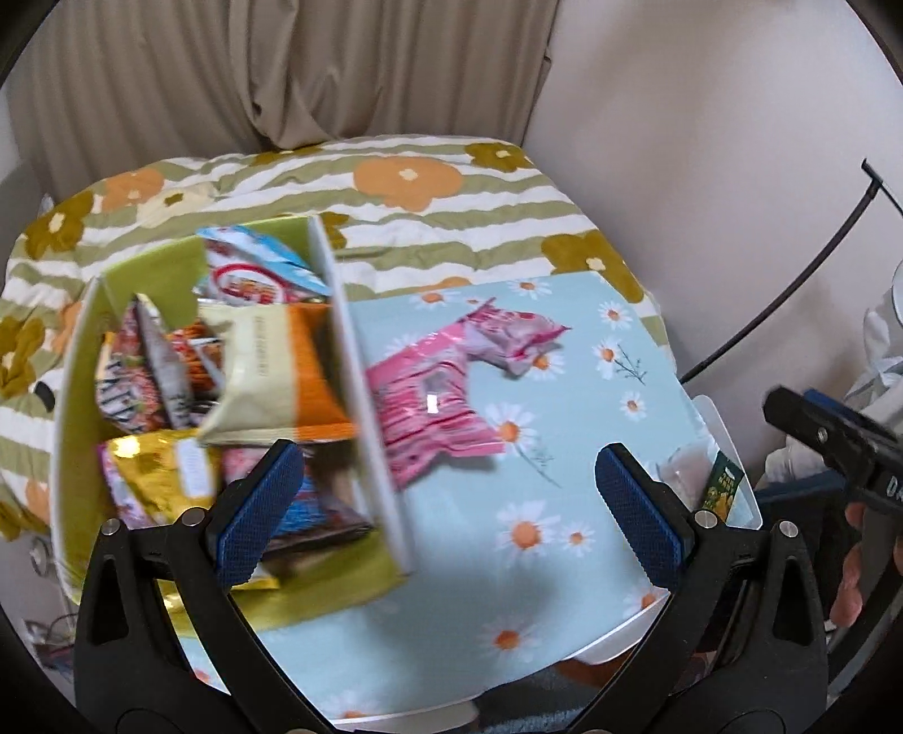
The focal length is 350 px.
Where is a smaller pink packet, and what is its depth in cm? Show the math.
Position in the image: (500, 337)
Edge pixels: (461, 317), (544, 352)
Apparent size = √((544 − 461)² + (352 − 317)²) = 90 px
Actual size ≈ 10.0 cm
Distance from the camera = focal length × actual size ÷ apparent size = 350 × 10.0 ÷ 90 = 38.9 cm
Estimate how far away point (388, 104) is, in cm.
106.4
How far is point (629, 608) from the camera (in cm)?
23.1
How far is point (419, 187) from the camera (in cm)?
86.8
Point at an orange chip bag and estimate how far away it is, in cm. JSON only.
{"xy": [277, 393], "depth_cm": 19.8}
